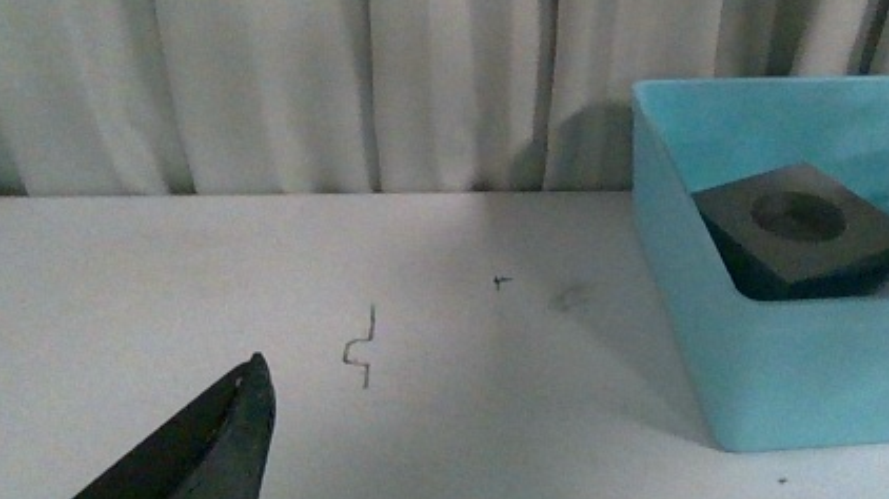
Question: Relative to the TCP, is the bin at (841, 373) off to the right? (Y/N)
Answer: Y

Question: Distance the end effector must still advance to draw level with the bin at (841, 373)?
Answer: 21.2 cm

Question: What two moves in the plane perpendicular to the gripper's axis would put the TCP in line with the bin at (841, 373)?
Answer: right 13.7 cm / down 19.3 cm

